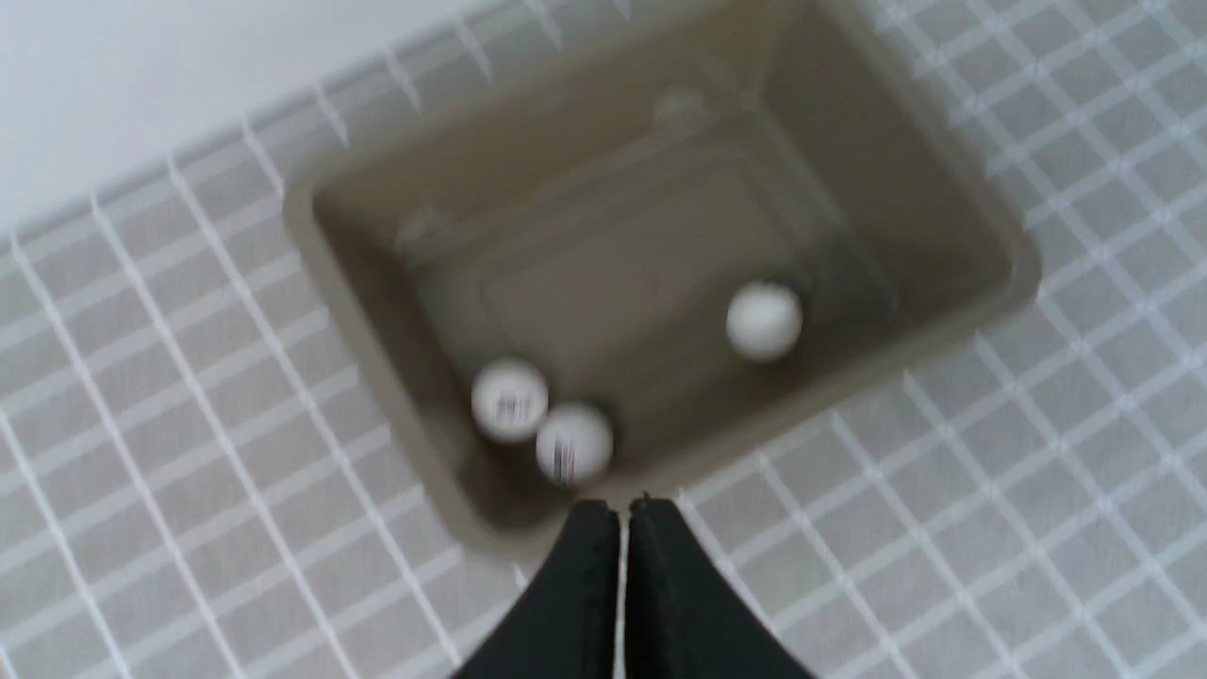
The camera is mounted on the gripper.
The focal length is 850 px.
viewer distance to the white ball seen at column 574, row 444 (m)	0.433
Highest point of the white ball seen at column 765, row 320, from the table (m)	0.022
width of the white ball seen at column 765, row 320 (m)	0.041
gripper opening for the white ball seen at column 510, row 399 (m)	0.040
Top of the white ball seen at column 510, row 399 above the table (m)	0.020
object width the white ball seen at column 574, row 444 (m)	0.040
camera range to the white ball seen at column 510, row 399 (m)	0.445
